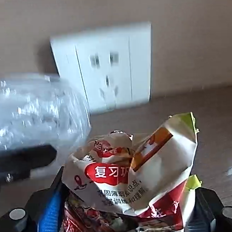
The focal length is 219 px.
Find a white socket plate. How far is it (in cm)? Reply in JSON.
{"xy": [103, 66], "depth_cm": 18.9}
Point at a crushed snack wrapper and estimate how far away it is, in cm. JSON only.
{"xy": [127, 197], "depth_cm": 7.5}
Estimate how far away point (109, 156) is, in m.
0.089
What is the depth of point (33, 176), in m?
0.173
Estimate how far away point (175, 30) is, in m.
0.184
